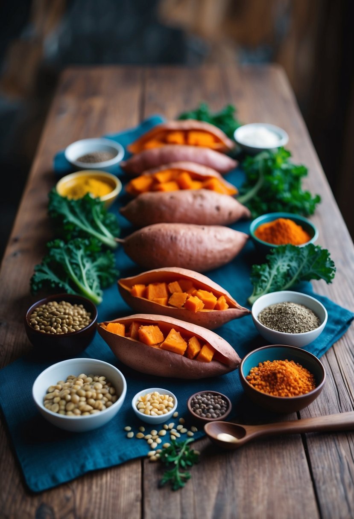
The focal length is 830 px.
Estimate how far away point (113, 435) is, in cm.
99.4
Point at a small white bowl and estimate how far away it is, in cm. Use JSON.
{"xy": [77, 370], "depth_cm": 104.8}
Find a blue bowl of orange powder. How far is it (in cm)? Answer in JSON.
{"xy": [282, 377], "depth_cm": 101.0}
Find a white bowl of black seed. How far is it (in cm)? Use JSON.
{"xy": [289, 317], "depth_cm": 112.0}
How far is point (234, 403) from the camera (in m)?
1.034
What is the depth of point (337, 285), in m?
1.257
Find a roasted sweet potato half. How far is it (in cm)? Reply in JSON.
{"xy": [169, 346], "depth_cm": 104.8}
